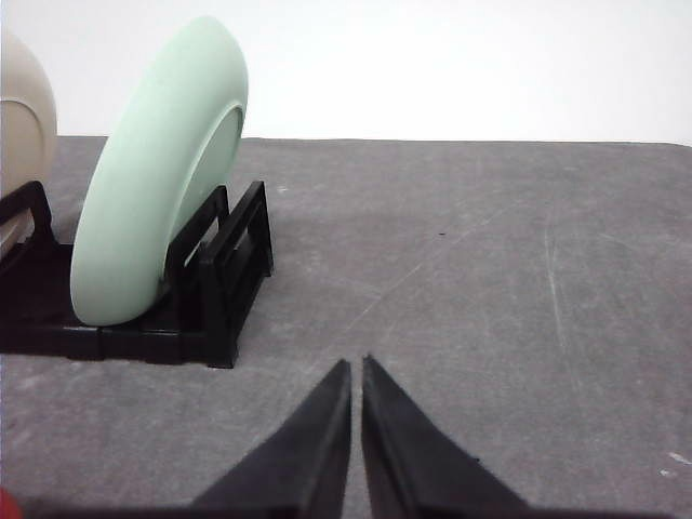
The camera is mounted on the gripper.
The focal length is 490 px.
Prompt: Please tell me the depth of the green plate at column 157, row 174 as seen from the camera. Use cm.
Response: 22.8

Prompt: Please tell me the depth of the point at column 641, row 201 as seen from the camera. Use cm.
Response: 51.8

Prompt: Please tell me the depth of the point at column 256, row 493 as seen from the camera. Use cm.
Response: 6.9

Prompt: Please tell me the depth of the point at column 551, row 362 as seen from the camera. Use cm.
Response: 30.8

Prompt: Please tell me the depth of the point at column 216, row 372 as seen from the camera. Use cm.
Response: 30.2

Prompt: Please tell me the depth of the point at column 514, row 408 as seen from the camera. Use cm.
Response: 27.7

